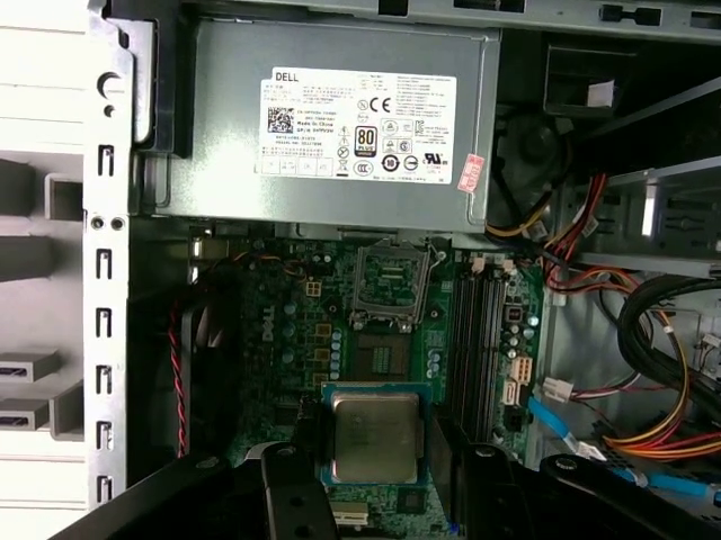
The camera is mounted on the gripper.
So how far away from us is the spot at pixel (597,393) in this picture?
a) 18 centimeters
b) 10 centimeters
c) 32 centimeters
c
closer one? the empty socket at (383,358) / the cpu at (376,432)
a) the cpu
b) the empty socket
a
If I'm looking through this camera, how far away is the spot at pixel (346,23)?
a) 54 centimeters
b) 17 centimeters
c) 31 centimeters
b
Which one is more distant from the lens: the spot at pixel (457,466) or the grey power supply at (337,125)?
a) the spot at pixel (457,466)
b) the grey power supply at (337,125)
b
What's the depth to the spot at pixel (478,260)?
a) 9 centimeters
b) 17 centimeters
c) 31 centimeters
c
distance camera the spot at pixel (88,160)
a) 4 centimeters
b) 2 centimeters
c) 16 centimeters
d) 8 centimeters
c
